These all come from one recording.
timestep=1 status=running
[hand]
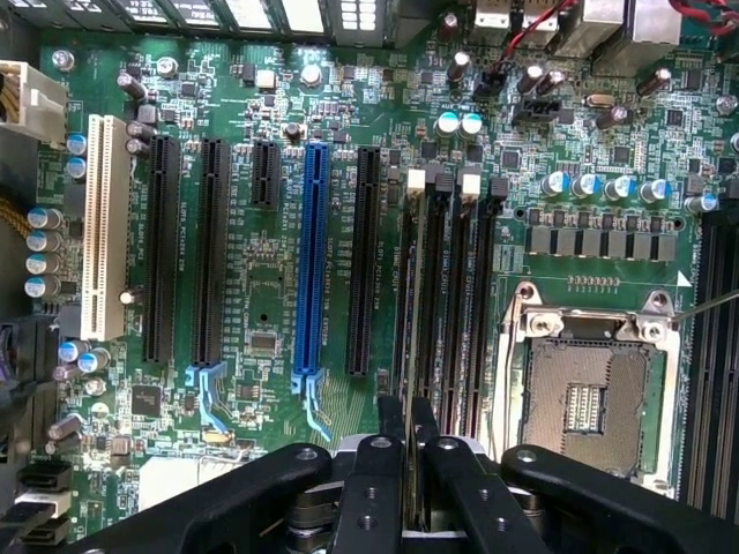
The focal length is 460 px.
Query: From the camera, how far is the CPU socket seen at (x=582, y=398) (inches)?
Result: 7.4
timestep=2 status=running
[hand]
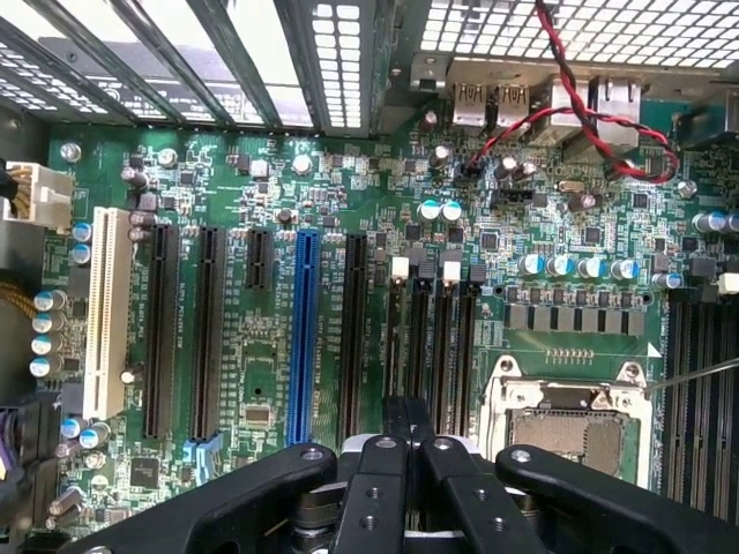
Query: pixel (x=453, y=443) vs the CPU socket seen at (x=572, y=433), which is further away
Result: CPU socket seen at (x=572, y=433)
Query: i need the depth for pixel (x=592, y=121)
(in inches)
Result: 6.7
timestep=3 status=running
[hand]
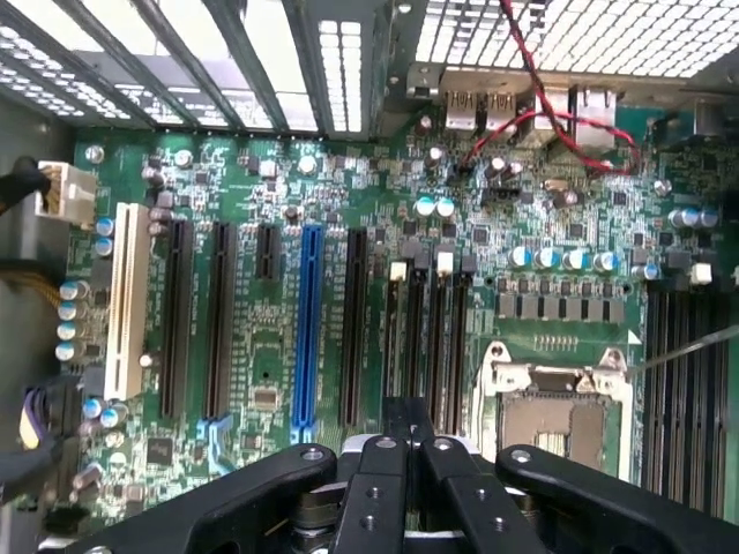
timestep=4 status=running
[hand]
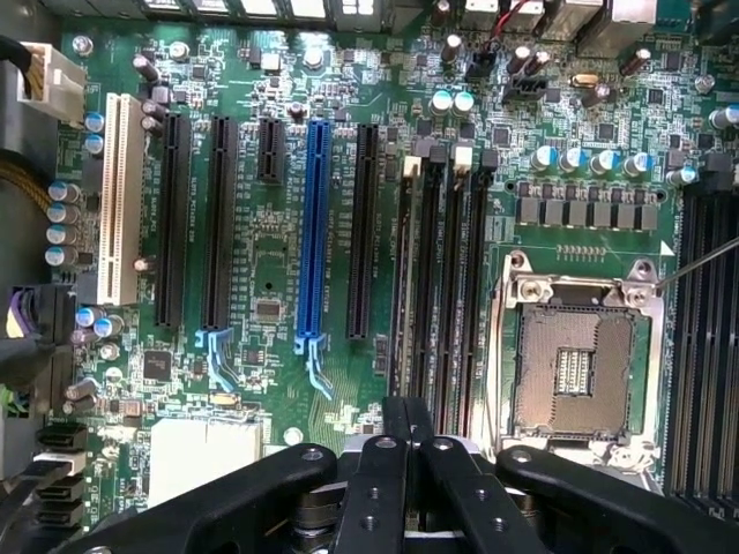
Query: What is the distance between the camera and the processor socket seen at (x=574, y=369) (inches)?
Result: 7.8
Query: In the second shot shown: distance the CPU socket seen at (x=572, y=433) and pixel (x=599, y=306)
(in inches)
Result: 2.2
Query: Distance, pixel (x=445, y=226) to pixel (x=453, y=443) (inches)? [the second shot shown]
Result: 4.2
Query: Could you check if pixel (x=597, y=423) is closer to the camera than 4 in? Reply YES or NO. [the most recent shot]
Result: NO
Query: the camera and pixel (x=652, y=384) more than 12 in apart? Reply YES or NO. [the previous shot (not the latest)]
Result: NO
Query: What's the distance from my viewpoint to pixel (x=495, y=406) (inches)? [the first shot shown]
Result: 7.4
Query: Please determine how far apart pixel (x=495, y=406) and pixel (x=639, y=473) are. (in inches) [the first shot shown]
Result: 2.7
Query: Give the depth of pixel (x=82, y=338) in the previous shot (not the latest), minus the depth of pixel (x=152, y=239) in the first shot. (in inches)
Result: 1.2
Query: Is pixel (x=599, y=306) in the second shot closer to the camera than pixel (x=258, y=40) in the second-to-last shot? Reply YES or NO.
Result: NO
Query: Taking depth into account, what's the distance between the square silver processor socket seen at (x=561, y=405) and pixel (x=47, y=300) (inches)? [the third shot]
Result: 9.5
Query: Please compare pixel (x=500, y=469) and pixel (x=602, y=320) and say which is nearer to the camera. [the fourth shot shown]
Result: pixel (x=500, y=469)
